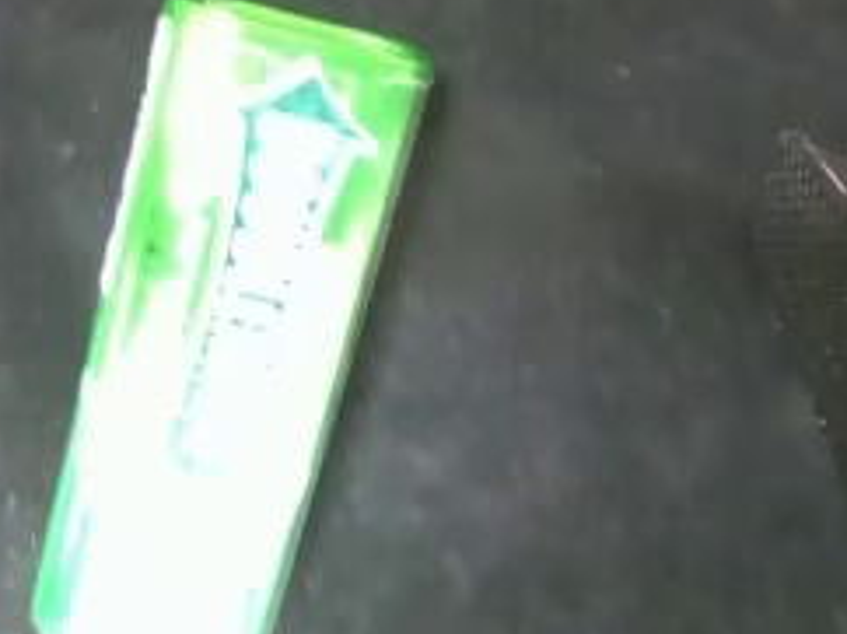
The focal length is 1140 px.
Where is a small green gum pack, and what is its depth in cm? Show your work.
Position in the image: (236, 352)
Endpoints: (93, 320), (349, 377)
Span in the image = sqrt((349 - 93)**2 + (377 - 320)**2) = 262 px
Physical span ~ 3.1 cm
Depth = focal length * physical span / span in the image = 1140 * 3.1 / 262 = 13.5 cm
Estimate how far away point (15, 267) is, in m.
0.147
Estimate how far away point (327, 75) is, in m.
0.122
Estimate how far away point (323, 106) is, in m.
0.123
